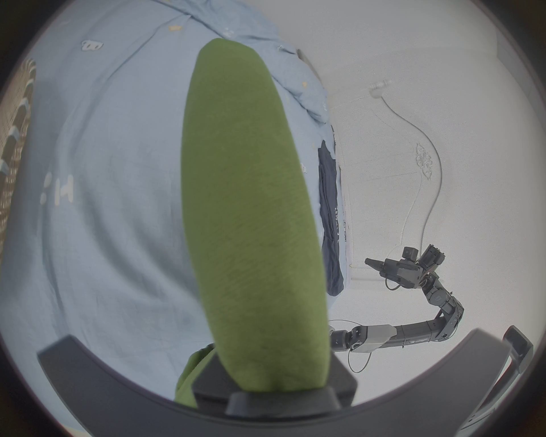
(1) What's the depth to pixel [353, 250]? Answer in a sentence.
Solution: Pixel [353, 250] sits 84.5 cm from the camera.
(2) If I'm looking through this camera, how far away is pixel [328, 127]? Answer in a sentence.
Solution: From the lens, pixel [328, 127] is about 85.5 cm away.
(3) Determine whether pixel [167, 279] is located at a distance greater than 9 cm from the camera. True or false?
Solution: True.
